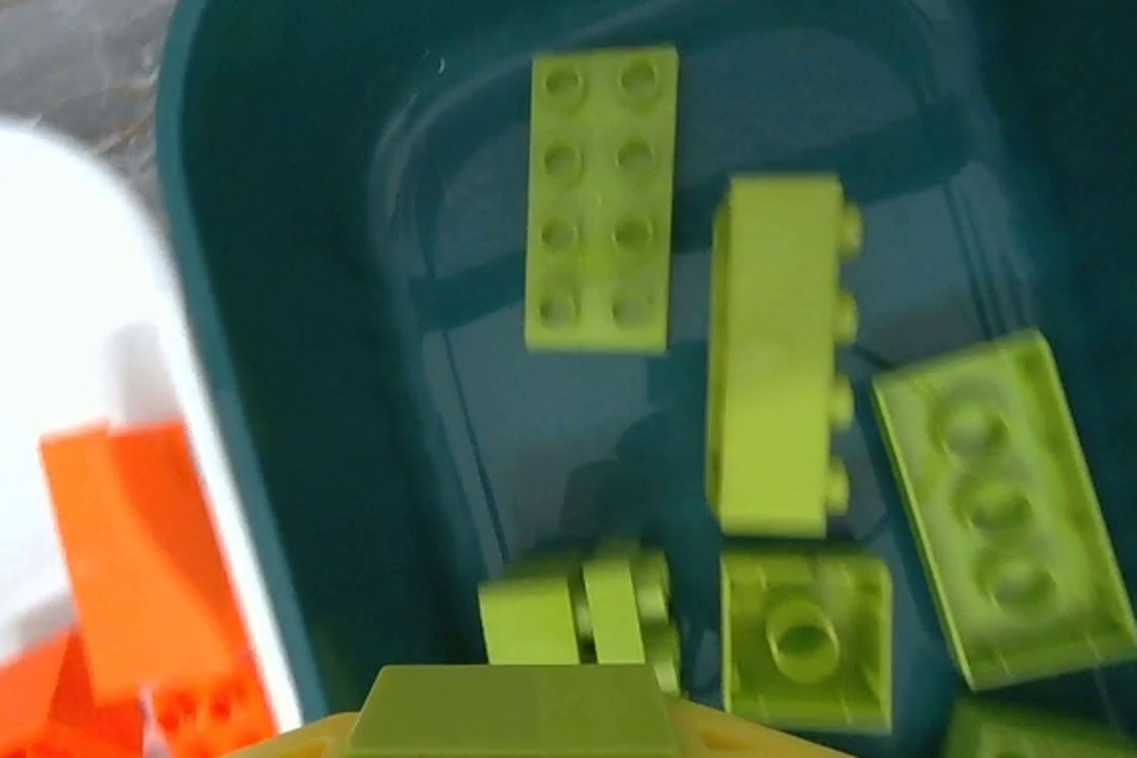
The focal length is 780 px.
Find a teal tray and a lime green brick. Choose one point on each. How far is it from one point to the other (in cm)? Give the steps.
Teal tray: at (346, 116), depth ≈ 17.0 cm
Lime green brick: at (975, 421), depth ≈ 14.9 cm
Gap in the image plane ≈ 14.4 cm
Depth gap = 17.0 - 14.9 = 2.1 cm
Total distance = √(gap in the image plane² + depth gap²) = √(14.4² + 2.1²) = 14.6 cm
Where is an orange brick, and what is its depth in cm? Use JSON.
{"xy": [40, 735], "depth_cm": 19.3}
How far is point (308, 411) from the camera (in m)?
0.151
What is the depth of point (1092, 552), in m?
0.145
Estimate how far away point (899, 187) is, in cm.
16.2
